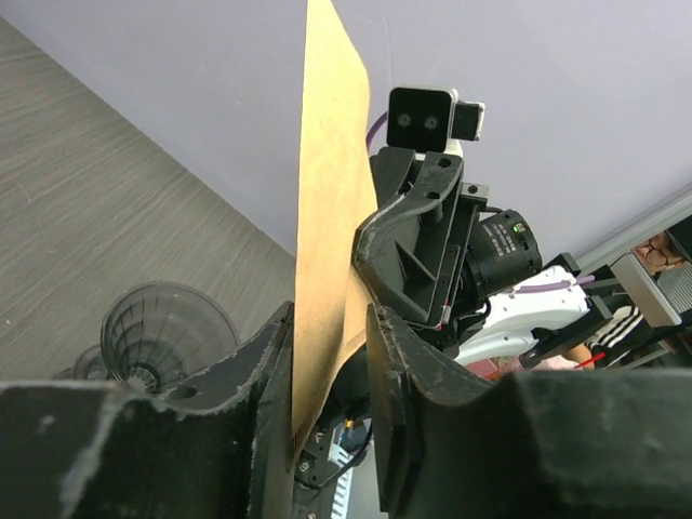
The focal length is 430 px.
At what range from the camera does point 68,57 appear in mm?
645

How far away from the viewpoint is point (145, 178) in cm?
61.8

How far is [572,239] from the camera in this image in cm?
70.3

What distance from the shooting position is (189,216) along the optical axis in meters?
0.637

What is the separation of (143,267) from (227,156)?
257 millimetres

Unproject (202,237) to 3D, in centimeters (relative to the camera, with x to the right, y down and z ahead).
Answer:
(-21.5, -3.6, 63.1)

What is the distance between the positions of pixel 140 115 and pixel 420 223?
0.613 metres

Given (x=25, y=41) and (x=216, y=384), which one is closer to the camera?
(x=216, y=384)

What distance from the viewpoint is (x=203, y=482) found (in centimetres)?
4.8

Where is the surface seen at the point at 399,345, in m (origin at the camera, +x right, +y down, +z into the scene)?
(0.012, 0.019, 0.099)

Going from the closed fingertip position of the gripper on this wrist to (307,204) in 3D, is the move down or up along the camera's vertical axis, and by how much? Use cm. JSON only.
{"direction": "up", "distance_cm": 3.3}

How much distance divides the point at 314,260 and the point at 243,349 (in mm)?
35

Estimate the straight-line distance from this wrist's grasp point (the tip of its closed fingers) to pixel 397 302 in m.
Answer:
0.056

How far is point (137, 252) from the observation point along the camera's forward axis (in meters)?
0.536

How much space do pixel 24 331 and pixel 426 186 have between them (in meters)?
0.399

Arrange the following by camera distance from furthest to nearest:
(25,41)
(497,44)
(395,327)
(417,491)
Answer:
(25,41), (497,44), (395,327), (417,491)

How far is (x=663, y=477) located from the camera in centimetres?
3.0

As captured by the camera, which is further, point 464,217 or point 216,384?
point 464,217

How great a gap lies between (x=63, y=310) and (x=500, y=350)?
0.485 meters

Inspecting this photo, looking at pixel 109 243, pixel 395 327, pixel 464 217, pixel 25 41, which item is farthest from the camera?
pixel 25 41

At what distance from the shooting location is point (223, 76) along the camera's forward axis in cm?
63.2

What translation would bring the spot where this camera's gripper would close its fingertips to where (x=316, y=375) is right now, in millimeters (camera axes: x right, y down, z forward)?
(-6, 16, -23)

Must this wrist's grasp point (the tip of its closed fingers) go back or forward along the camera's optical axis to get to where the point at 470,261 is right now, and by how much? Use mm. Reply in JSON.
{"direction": "forward", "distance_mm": 165}

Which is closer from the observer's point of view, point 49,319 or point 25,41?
point 49,319

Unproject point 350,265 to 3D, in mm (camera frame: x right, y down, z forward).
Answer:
(1, 1, 165)

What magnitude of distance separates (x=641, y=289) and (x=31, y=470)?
43.38 inches

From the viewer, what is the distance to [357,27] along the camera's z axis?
572mm
